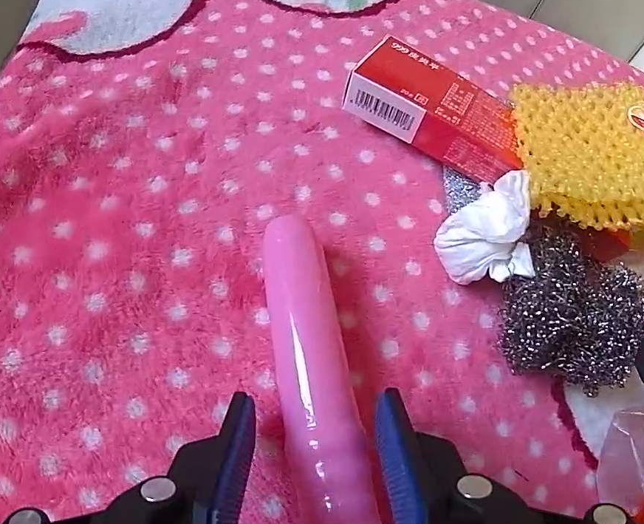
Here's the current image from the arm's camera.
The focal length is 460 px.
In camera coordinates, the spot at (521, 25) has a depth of 10.8 in.
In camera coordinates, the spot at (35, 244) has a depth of 5.5 in.
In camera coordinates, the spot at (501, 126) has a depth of 6.9 in.
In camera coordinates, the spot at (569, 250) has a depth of 5.9 in.
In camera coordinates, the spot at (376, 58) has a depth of 7.0 in.
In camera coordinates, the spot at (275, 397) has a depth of 5.4 in.
